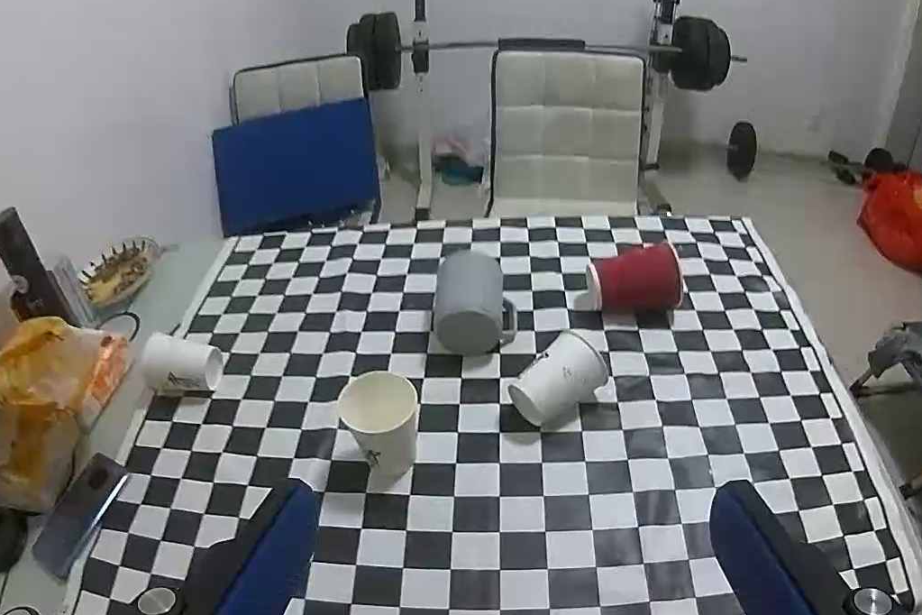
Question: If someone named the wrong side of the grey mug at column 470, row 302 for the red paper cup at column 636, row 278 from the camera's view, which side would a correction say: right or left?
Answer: right

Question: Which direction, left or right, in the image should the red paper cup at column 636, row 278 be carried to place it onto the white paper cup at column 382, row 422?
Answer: left

